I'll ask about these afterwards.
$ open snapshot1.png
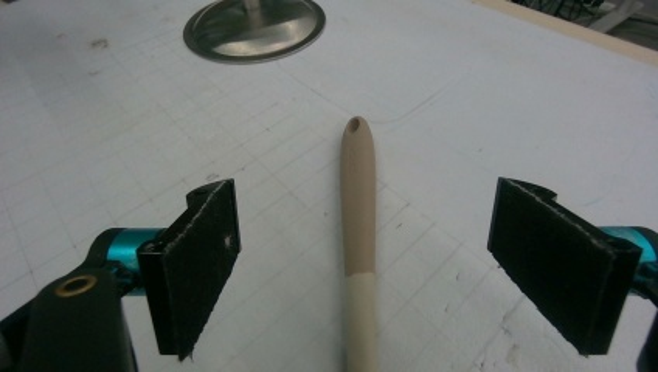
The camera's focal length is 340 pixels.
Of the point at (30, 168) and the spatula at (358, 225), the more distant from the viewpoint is the point at (30, 168).
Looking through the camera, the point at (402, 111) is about twenty-six centimetres away.
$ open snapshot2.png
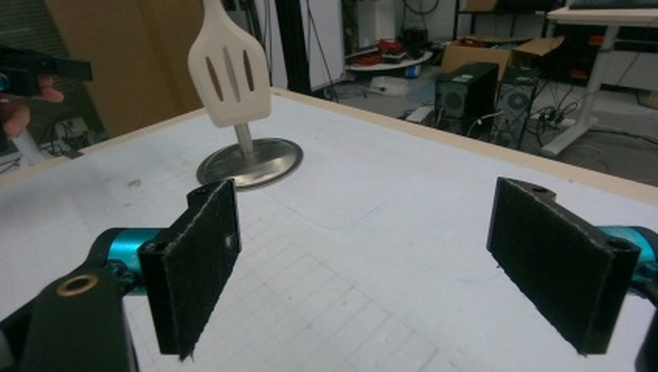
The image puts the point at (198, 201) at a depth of eight centimetres.
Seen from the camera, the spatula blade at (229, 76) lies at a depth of thirty-seven centimetres.
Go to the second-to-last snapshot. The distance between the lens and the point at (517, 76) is twenty-nine centimetres.
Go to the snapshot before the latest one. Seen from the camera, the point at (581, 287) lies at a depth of seven centimetres.
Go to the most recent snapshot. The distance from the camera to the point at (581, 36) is two hundred thirteen centimetres.
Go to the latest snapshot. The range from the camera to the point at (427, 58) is two hundred ninety-seven centimetres.
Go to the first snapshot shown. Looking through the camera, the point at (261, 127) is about twenty-six centimetres away.
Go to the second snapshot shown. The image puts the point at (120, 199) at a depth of forty-three centimetres.
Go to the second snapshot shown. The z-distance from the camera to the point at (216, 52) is thirty-six centimetres.
